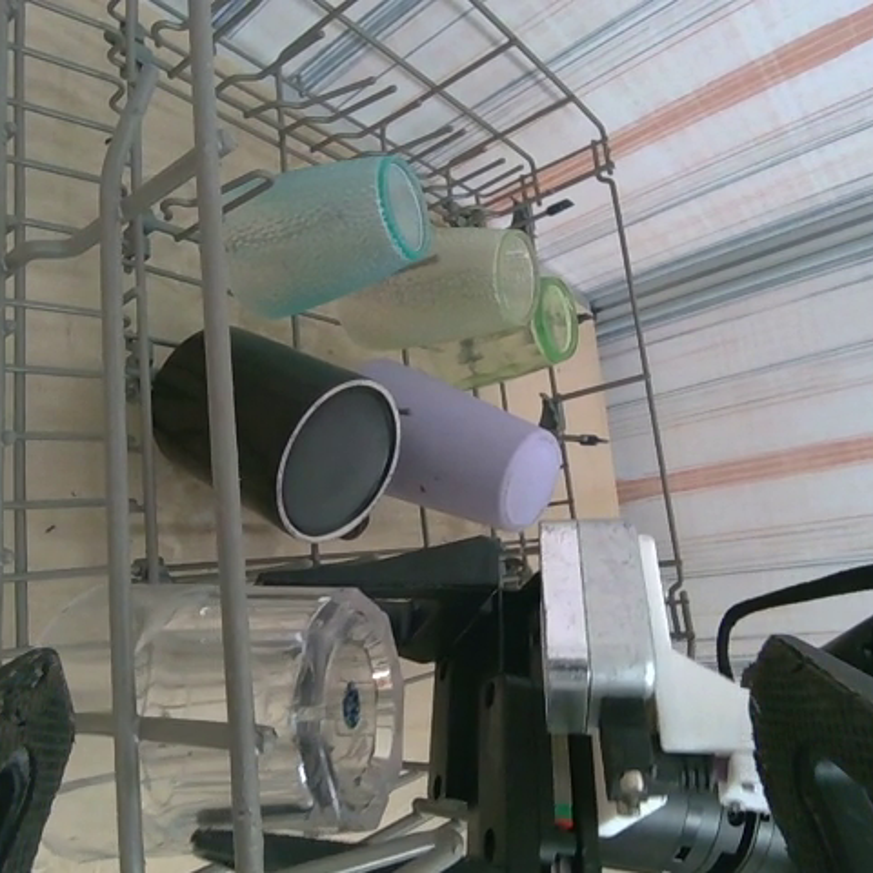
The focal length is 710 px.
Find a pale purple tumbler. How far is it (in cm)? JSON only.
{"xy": [481, 464], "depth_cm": 38.5}
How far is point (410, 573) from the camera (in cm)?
22.5
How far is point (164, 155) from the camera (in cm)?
43.8
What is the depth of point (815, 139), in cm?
68.9
